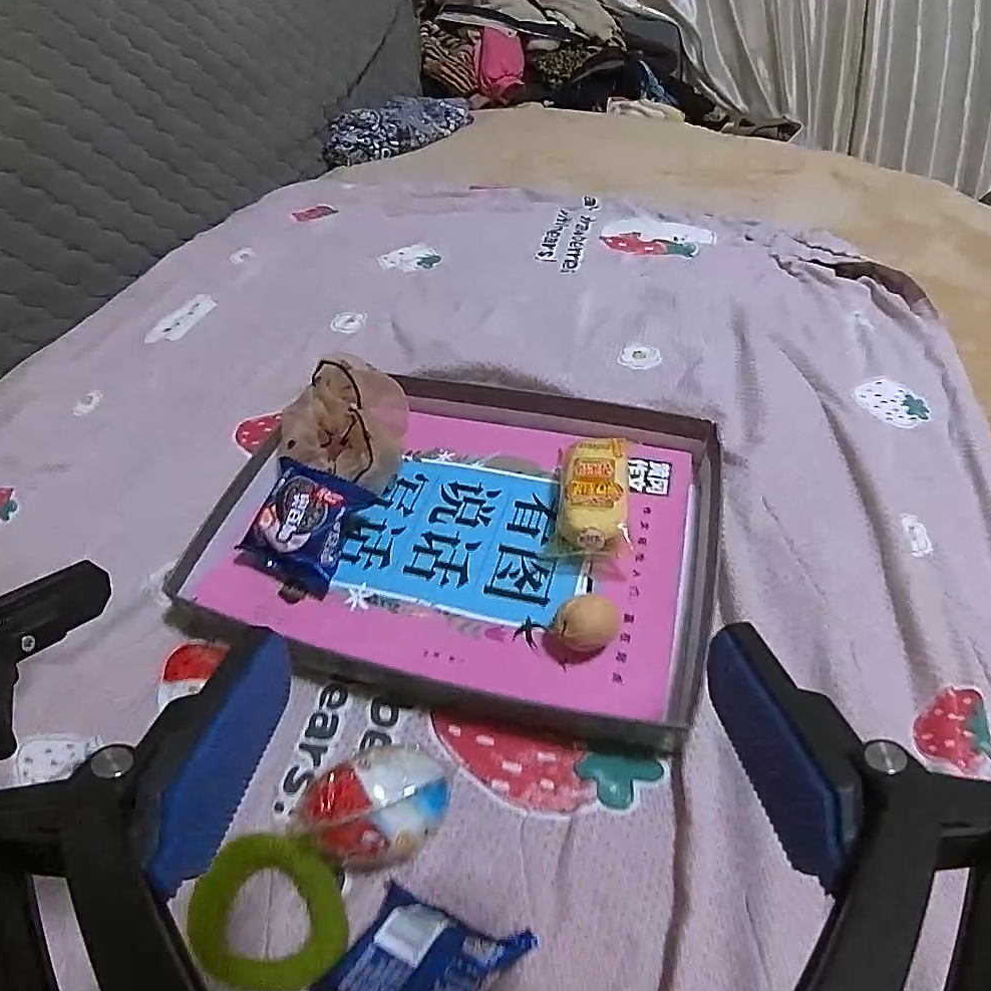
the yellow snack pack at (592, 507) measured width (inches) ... 1.6
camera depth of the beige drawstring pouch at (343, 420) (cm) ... 41.4
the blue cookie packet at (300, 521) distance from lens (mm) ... 362
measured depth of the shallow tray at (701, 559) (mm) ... 351
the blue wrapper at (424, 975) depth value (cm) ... 17.4
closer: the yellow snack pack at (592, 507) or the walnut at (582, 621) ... walnut
